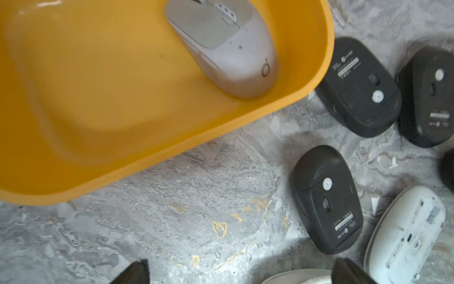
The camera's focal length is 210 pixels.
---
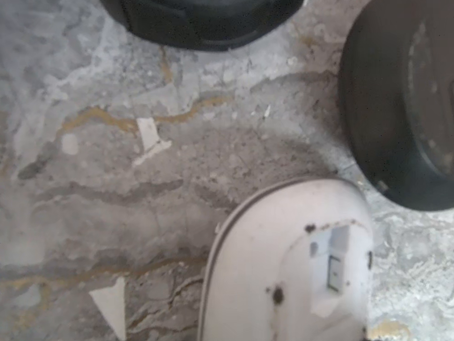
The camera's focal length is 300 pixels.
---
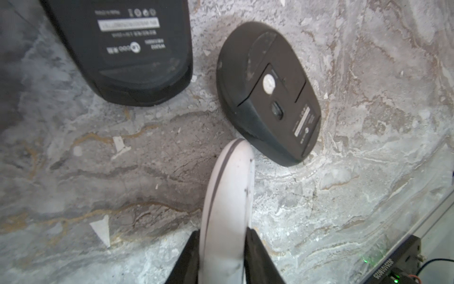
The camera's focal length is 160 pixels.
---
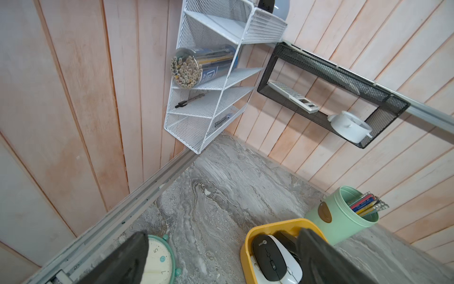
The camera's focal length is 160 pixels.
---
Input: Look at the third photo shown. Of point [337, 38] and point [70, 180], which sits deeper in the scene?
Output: Point [337, 38]
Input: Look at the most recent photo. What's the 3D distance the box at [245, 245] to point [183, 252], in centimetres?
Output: About 15.0 cm
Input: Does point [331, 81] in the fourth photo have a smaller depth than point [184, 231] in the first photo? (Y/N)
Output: N
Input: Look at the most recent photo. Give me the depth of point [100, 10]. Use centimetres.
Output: About 21.5 cm
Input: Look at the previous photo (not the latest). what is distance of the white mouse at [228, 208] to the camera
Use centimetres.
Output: About 7.5 cm
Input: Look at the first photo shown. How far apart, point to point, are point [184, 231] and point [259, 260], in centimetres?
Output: About 7.7 cm
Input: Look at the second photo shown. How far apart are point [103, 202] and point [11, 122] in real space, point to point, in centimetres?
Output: About 2.7 cm
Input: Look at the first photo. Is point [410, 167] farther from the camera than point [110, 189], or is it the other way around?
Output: Point [410, 167]
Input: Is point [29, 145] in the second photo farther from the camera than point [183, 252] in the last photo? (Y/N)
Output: N
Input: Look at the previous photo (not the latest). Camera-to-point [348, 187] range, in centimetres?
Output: About 18.5 cm
